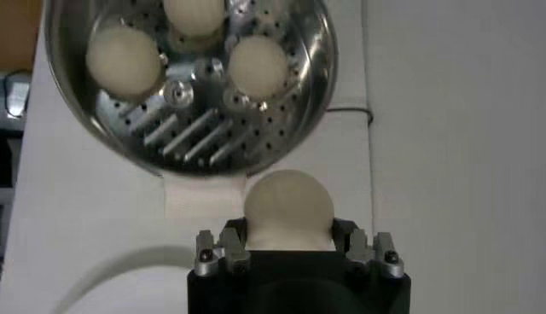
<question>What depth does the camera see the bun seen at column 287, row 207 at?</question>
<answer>Looks like 21.8 centimetres.</answer>
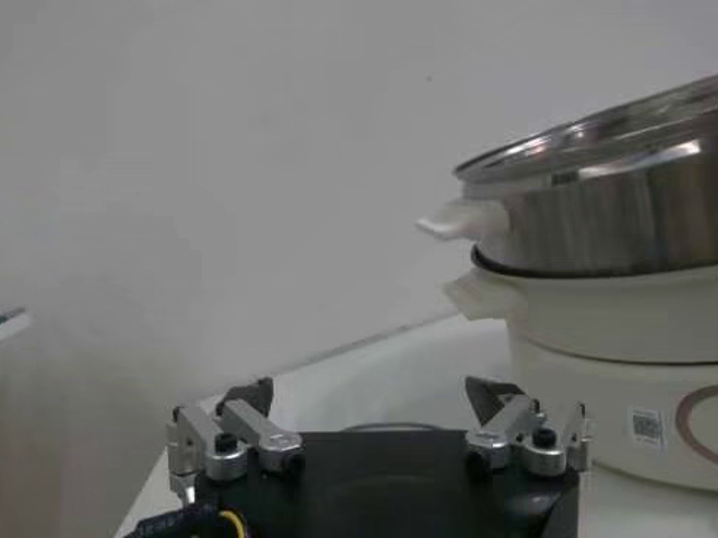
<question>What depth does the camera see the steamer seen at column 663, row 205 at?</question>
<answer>Looks like 24.5 centimetres.</answer>
